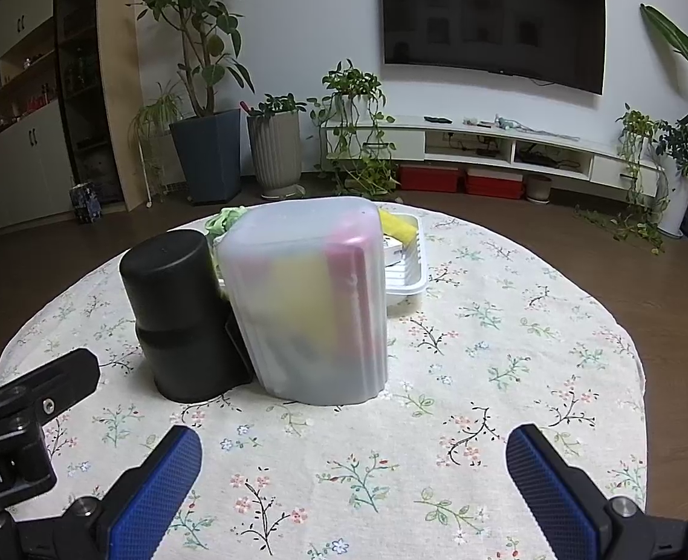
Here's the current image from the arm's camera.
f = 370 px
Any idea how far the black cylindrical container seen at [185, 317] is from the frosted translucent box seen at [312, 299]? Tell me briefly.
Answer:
About 9.1cm apart.
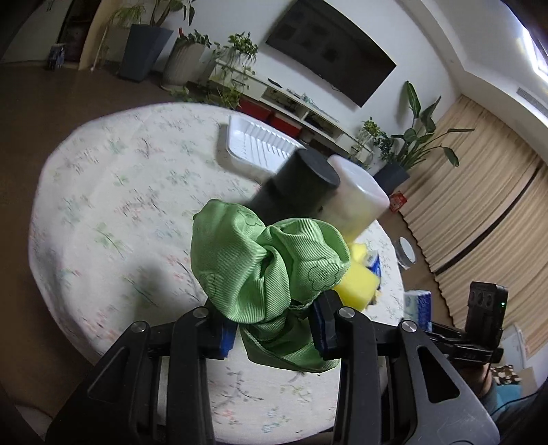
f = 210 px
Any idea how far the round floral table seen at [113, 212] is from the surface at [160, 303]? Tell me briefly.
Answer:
About 10.0cm apart.
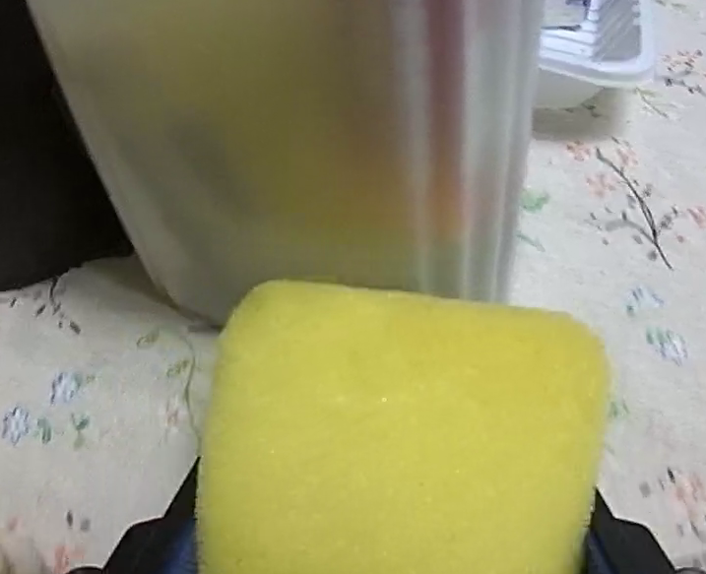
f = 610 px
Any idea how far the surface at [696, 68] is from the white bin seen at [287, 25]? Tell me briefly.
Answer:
About 23.6cm apart.
